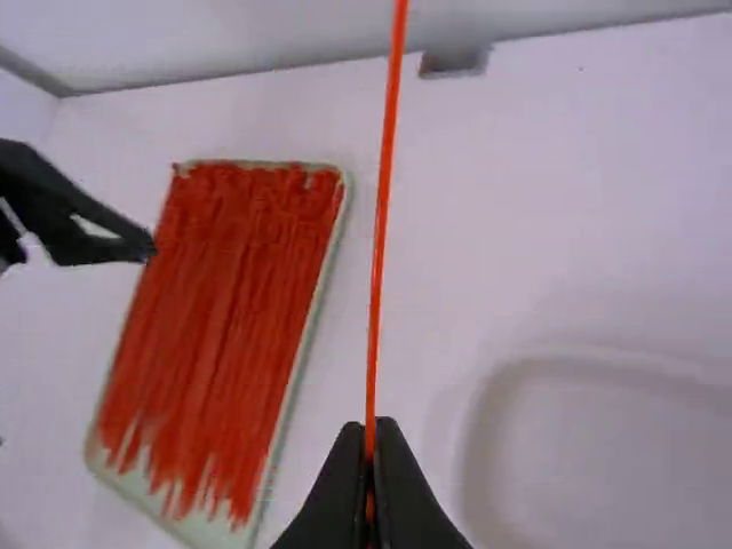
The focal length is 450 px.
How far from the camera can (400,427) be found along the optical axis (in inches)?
13.52

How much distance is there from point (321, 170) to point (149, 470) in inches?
13.90

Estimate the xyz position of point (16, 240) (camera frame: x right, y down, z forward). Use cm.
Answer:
(-18.4, -2.0, 23.2)

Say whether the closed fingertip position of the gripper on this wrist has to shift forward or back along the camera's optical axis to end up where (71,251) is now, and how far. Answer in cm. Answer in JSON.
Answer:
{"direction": "forward", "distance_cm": 13.6}

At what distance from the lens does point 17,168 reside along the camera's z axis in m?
0.200

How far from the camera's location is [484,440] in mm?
306

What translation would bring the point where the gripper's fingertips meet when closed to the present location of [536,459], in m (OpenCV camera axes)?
(0.110, 0.082, 0.195)

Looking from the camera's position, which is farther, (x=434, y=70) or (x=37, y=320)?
(x=37, y=320)

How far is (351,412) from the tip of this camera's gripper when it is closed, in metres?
0.281

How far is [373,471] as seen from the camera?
2.99 inches

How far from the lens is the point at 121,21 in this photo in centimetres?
54.3

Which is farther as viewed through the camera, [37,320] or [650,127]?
[37,320]

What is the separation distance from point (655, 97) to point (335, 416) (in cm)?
33.9

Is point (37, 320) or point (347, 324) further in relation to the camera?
point (37, 320)

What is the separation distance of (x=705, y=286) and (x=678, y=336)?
0.035 meters

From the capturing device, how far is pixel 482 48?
394 mm

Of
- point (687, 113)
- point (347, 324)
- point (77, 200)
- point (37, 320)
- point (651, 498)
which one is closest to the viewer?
point (77, 200)

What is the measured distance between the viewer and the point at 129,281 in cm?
55.1

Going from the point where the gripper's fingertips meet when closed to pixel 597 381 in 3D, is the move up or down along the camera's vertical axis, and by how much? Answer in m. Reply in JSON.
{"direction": "down", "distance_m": 0.030}

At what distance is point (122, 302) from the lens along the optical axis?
1.795ft

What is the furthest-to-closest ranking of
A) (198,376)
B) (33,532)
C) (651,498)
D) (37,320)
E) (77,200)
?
(37,320)
(33,532)
(198,376)
(651,498)
(77,200)

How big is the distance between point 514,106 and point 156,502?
497 mm

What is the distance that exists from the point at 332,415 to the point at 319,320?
8.3 cm

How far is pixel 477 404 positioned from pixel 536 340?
6.2 cm

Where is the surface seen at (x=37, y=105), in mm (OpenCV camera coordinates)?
(-563, -297, 756)

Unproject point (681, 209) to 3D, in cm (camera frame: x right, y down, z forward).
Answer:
(20.3, -4.5, 28.8)

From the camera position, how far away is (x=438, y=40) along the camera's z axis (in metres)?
0.422
